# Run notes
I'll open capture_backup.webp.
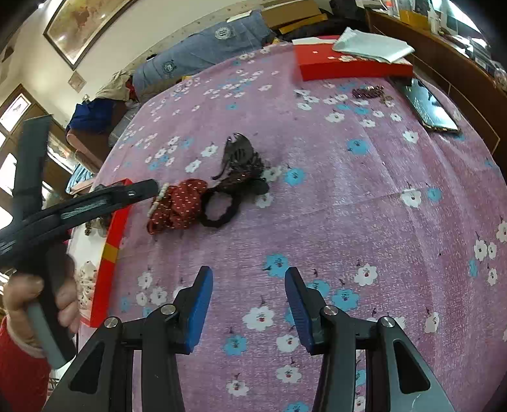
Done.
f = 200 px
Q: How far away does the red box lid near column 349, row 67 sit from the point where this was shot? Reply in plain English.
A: Looks like 26.4 cm.
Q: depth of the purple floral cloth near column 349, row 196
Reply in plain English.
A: Roughly 18.1 cm from the viewpoint.
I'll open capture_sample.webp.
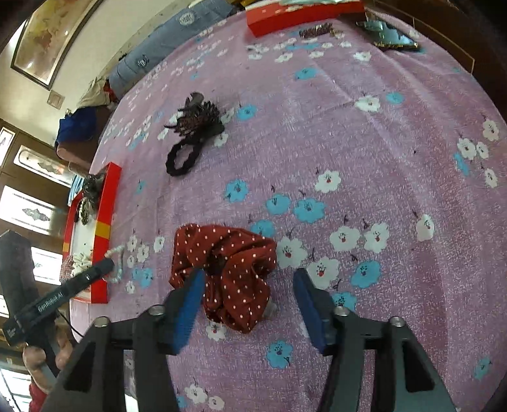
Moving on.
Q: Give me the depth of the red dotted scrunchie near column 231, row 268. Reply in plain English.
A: Close to 12.9 cm.
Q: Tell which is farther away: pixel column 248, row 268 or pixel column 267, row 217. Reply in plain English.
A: Pixel column 267, row 217 lies farther out.
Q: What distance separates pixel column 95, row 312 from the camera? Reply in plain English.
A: I'd say 23.8 cm.
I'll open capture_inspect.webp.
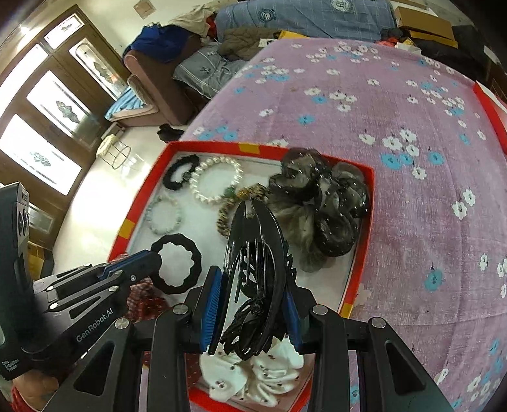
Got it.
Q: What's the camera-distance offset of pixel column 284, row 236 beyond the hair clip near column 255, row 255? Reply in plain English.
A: Approximately 5.3 cm.
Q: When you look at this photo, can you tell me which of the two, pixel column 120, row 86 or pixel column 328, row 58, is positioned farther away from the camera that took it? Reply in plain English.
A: My answer is pixel column 120, row 86.
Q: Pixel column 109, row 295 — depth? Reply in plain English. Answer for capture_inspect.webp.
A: I'd estimate 8.8 cm.
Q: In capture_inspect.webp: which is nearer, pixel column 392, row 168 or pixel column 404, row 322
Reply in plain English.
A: Should be pixel column 404, row 322.
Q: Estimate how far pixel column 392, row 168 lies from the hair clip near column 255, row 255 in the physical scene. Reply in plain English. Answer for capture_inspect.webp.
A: Estimated: 19.0 cm.
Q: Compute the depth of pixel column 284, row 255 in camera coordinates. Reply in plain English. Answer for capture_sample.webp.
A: Somewhere near 14.2 cm.
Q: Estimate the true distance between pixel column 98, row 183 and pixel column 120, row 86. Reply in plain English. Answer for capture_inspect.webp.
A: Straight line: 179.3 cm.
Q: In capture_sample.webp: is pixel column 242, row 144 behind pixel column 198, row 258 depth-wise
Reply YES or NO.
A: YES
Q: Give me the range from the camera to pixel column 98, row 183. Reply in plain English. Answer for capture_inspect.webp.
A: About 199.7 cm from the camera.
